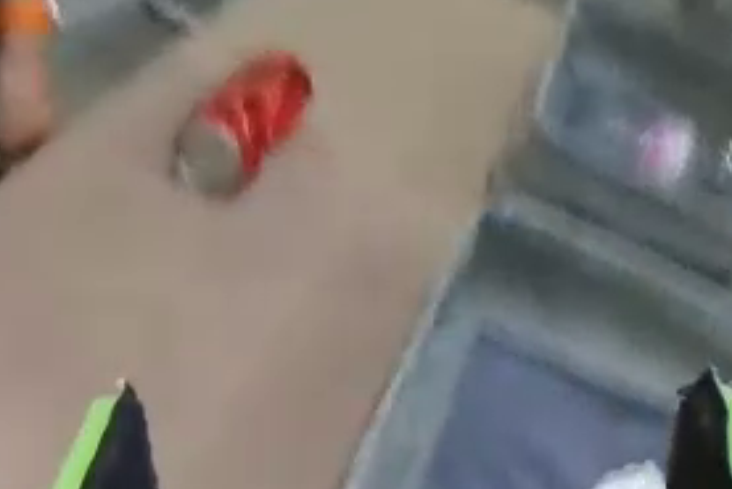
grip width for the can seen at (x=228, y=138):
56 millimeters.
